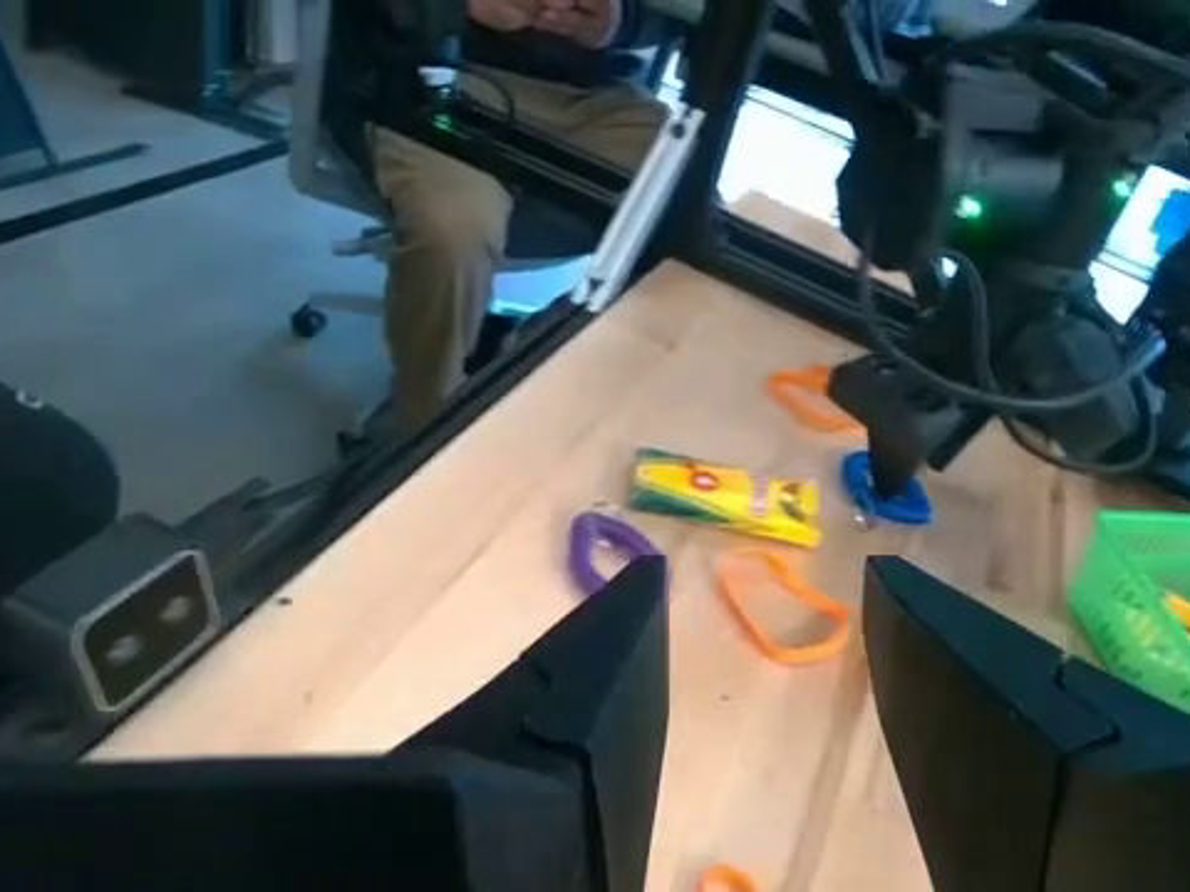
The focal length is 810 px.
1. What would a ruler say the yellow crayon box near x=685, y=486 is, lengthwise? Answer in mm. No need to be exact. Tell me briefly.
About 95 mm.
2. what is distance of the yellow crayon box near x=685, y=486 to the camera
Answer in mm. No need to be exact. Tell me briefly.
Somewhere near 393 mm.
